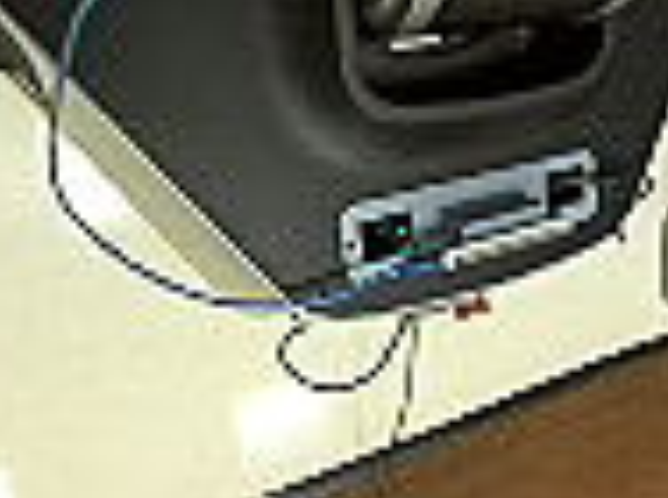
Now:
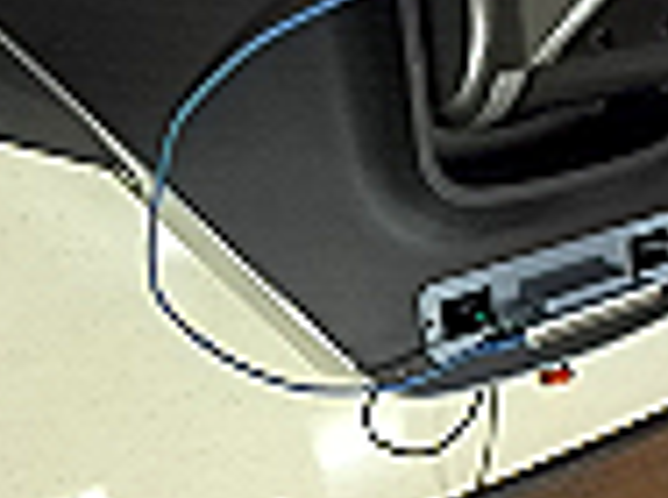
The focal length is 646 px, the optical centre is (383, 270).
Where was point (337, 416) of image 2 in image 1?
[251, 364]
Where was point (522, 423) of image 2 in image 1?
[437, 379]
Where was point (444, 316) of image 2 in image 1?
[365, 238]
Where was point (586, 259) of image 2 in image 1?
[506, 190]
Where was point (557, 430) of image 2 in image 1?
[471, 388]
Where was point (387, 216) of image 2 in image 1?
[308, 129]
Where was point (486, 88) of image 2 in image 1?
out of view
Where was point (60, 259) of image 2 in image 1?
out of view
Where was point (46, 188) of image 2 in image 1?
out of view
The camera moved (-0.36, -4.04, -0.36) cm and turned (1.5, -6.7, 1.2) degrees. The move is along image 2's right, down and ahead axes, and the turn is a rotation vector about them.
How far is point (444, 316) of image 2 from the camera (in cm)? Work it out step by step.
In image 1: (365, 238)
Lens distortion: small
With the camera's turn undone = (365, 238) rotated by (-1.5, 6.7, -1.2) degrees = (440, 254)
Disparity in y = 254 - 316 = -62 px
Pixels from centre = 254 - 270 = -16 px
Depth = (focal length · move down - pixels from centre · move ahead) / disparity = (646 · (-4.04) - (-16) · (-0.36)) / (-62) = (-2609.84 - 5.76) / (-62) = -2615.6 / (-62) = 42.2 cm
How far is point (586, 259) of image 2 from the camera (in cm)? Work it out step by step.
In image 1: (506, 190)
Lens distortion: small
With the camera's turn undone = (506, 190) rotated by (-1.5, 6.7, -1.2) degrees = (584, 202)
Disparity in y = 202 - 259 = -57 px
Pixels from centre = 202 - 270 = -68 px
Depth = (focal length · move down - pixels from centre · move ahead) / disparity = (646 · (-4.04) - (-68) · (-0.36)) / (-57) = (-2609.84 - 24.48) / (-57) = -2634.32 / (-57) = 46.2 cm
